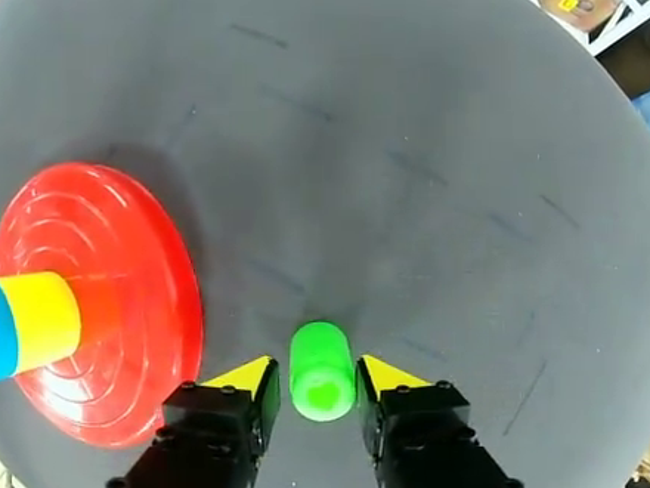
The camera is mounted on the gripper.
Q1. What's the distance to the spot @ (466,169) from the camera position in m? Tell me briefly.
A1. It's 0.159 m away.

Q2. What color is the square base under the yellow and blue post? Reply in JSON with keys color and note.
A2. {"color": "red", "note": "the base is round, not square"}

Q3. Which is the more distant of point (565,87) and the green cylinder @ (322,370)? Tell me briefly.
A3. point (565,87)

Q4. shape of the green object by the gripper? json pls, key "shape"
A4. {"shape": "cylinder"}

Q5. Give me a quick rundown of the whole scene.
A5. A gripper with black and yellow fingers is positioned around a small green piece on a dark grey surface with a curved edge and scuff marks. To the left is a shiny red disc-like base with a yellow and blue post. Some background clutter shows past the surface's edge at the top right.

